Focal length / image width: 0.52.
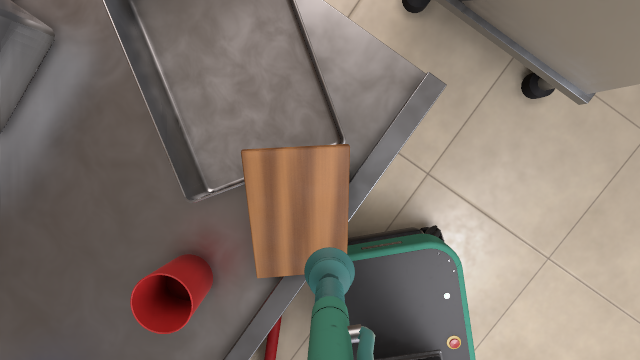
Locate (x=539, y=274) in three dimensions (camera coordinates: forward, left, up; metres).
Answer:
(1.383, -0.886, -0.382)

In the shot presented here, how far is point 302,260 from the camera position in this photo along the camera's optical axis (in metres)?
0.44

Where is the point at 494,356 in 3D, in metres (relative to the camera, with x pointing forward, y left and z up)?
(1.424, -0.726, -0.734)

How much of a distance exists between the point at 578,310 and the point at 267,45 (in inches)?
64.19

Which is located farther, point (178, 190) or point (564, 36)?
point (564, 36)

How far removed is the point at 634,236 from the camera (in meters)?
1.36

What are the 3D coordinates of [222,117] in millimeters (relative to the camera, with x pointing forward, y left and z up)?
(452, 129, 83)

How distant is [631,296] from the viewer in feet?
4.53

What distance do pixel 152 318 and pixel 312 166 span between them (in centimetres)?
27.2

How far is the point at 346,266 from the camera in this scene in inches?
8.47

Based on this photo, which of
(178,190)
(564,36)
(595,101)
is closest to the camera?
(178,190)

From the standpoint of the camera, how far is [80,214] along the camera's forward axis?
1.564 ft

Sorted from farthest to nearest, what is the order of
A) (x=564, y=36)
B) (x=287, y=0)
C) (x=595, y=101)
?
1. (x=595, y=101)
2. (x=564, y=36)
3. (x=287, y=0)

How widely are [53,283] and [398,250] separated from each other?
90.3 centimetres

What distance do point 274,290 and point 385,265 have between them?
2.390ft

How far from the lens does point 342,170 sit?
39.1cm

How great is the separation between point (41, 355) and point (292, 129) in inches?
19.45

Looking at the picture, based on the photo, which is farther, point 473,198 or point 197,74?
point 473,198

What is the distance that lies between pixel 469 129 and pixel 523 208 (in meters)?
0.38

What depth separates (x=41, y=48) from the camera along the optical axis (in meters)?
0.44

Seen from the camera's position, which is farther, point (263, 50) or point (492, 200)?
point (492, 200)

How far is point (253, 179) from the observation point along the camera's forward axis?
385 mm

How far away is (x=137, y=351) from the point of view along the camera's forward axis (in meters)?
0.50
